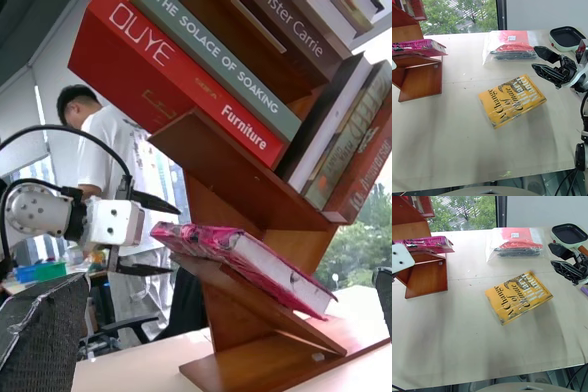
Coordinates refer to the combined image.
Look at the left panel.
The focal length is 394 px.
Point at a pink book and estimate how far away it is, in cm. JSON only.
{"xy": [242, 258], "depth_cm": 37.3}
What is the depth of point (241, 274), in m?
0.441
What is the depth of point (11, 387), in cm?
6.3
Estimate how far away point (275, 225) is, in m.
0.573
